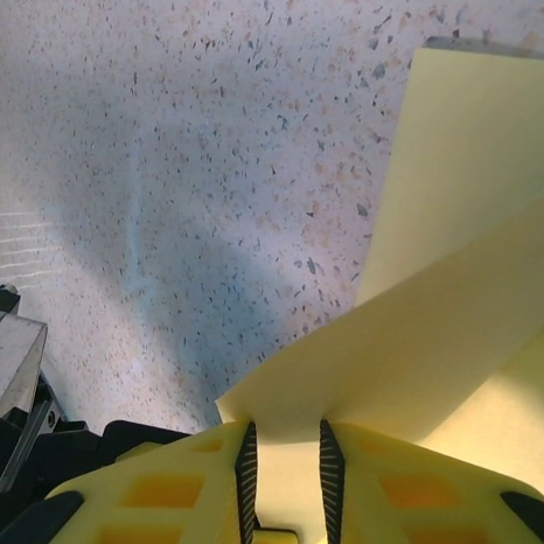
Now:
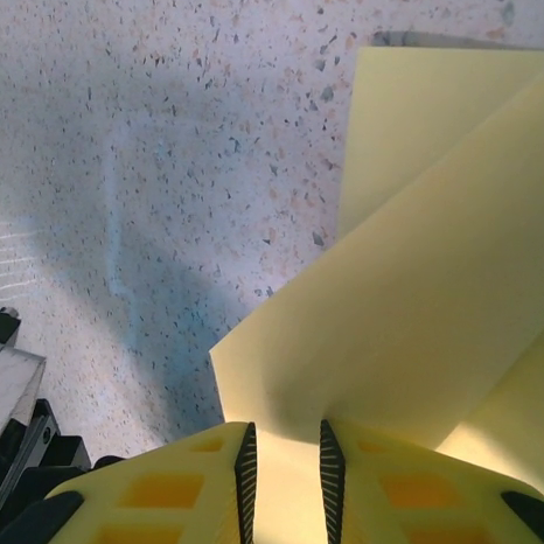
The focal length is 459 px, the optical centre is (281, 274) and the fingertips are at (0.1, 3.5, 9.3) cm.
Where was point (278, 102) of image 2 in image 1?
[329, 80]
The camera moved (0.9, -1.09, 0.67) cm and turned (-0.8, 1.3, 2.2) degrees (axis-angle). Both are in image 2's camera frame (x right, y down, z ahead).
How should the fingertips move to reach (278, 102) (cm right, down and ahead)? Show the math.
Same point in image 1: (329, 80)
Lens distortion: small
With the camera's turn undone = (329, 80) rotated by (0.8, -1.3, -2.2) degrees = (311, 71)
Shift in x = 311 - 278 = 33 px
Pixels from centre = 311 - 281 = 30 px
Depth = (focal length × move right - pixels from centre × move ahead) / shift = (459 × 0.9 - 30 × 0.67) / 33 = (413.1 - 20.1) / 33 = 393 / 33 = 11.9 cm
Right of the camera = (x - centre x) × depth / focal length = (278 - 281) × 11.9 / 459 = -0.1 cm
Down from the camera = (y - centre y) × depth / focal length = (102 - 274) × 11.9 / 459 = -4.5 cm
From the fingertips = (right, down, depth) - fingertips = (-0.1, -4.5, 11.9) - (0.1, 3.5, 9.3) = (-0.2, -8.0, 2.6) cm
Between the fingers? no
